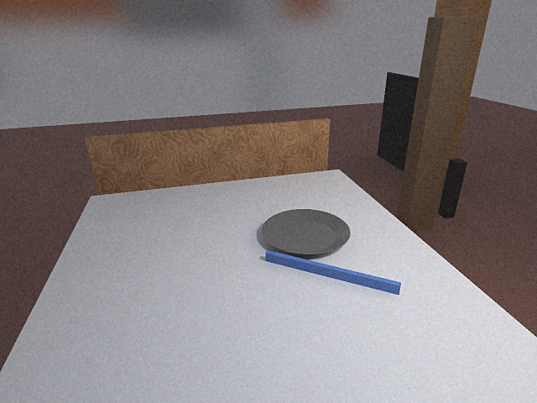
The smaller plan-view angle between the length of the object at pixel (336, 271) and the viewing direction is 65 deg.
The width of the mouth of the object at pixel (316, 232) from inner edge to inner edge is 0.197 metres.
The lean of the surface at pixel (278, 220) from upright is 63 deg.
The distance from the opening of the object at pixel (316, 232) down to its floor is 0.015 metres.
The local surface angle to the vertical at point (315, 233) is 90 deg.
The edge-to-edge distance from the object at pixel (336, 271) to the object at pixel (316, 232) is 0.012 metres.
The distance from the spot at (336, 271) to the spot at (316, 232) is 0.167 metres.
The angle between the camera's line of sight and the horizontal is 26 deg.
